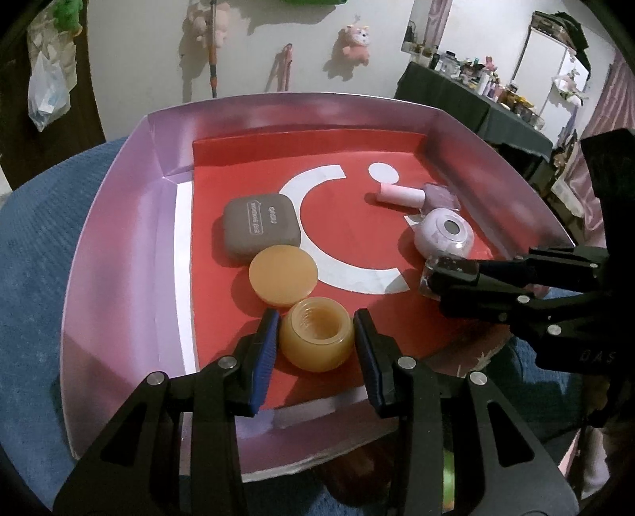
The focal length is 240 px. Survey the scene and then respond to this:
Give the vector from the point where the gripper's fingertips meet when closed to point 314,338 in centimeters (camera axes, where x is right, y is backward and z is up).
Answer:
(0.0, 2.3, -0.4)

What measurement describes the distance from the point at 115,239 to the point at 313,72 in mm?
1398

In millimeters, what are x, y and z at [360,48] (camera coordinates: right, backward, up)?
(242, -934, 1077)

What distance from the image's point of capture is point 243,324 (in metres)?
0.128

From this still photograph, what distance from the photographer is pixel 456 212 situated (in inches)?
7.36

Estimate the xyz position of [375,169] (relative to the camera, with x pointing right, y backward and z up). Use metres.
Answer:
(0.061, -0.232, 0.085)

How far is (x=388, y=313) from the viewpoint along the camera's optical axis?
0.144 metres

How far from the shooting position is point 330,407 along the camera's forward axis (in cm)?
10.5

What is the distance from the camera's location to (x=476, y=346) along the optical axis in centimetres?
11.6

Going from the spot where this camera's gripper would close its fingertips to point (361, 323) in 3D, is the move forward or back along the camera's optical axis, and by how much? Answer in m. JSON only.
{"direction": "back", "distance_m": 0.026}

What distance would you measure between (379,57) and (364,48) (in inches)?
7.47

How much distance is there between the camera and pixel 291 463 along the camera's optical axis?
6.1cm

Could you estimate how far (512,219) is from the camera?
0.605ft

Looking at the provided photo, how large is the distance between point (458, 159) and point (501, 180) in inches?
2.43

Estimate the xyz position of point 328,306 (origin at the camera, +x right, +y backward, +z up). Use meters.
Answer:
(0.006, -0.114, -0.025)

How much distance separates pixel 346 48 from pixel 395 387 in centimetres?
140.6

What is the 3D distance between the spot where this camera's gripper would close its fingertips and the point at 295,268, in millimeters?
29

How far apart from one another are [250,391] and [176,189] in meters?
0.184

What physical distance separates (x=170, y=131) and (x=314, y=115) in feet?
0.424

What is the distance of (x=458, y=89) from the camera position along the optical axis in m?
0.887

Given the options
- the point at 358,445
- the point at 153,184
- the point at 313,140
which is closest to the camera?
the point at 358,445

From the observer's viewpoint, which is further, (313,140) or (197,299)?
(313,140)

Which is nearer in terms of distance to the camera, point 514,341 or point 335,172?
point 514,341

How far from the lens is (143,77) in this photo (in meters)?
0.756

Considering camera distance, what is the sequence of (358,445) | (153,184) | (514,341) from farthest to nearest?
(153,184) > (514,341) > (358,445)

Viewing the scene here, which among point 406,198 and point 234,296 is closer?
point 234,296

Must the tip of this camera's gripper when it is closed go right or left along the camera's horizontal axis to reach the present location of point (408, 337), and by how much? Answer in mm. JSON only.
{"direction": "right", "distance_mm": 57}
